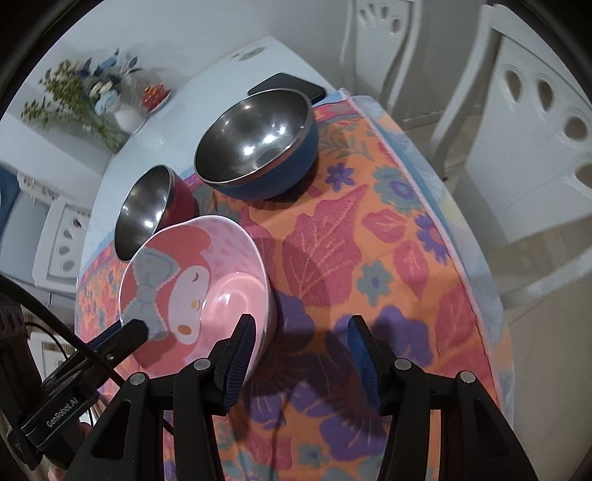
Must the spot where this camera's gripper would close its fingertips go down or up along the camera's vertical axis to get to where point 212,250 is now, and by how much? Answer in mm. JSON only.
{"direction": "up", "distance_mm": 47}

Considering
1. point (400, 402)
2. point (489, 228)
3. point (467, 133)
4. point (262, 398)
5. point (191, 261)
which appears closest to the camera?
point (400, 402)

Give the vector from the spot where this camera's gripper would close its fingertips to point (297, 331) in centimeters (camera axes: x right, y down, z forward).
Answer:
(-0.2, 1.6, 4.1)

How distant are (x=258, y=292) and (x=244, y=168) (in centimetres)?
12.7

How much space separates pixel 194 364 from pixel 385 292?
5.15 inches

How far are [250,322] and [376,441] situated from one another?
131 millimetres

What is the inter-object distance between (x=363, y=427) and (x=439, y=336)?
8.6 cm

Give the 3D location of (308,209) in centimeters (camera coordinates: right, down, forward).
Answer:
(0.9, -4.8, 19.8)

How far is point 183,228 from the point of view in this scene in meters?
0.164

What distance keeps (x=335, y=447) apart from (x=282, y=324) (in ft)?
0.366

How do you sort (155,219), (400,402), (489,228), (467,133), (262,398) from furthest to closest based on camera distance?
(467,133) → (489,228) → (155,219) → (262,398) → (400,402)

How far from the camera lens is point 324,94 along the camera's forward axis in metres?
0.242

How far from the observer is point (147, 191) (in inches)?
9.14

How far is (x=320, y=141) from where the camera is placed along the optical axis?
0.217m

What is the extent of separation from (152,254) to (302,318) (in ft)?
0.455

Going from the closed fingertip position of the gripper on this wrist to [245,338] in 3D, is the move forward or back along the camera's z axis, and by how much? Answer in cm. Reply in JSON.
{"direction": "back", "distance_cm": 3.1}

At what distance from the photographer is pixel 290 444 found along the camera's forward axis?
0.143 m

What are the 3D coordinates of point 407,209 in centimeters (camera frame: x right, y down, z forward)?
(8.7, -4.3, 16.4)

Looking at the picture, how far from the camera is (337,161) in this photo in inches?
7.93

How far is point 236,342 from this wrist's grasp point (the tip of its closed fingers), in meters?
0.047

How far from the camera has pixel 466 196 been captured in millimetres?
346

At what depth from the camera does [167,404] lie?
62mm

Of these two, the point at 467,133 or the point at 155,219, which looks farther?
the point at 467,133

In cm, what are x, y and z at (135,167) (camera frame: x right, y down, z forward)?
(-40.8, -24.2, 42.8)

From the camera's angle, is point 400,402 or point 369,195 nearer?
point 400,402

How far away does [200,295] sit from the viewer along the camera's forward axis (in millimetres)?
205

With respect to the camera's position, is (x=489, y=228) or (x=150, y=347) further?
(x=489, y=228)
